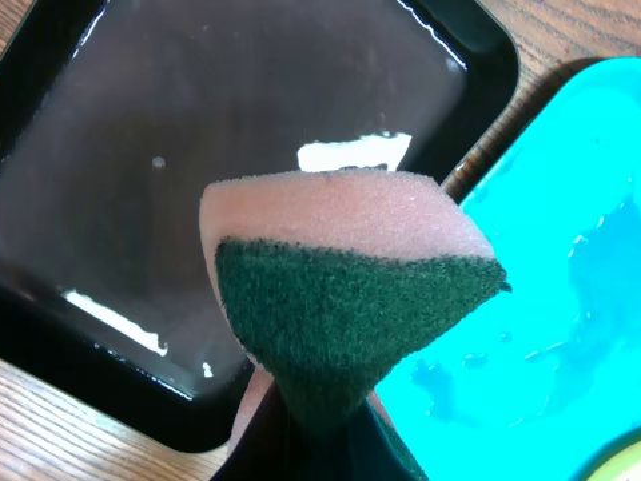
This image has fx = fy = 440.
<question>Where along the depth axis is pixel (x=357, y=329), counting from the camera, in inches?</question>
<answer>~2.7 in</answer>
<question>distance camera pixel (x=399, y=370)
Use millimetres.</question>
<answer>~282 mm</answer>
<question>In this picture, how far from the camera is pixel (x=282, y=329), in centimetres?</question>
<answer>~7.0 cm</answer>
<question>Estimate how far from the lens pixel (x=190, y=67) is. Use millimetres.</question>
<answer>~218 mm</answer>
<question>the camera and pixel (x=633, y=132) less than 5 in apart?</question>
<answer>Nope</answer>
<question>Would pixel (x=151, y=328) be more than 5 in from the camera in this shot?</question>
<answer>Yep</answer>
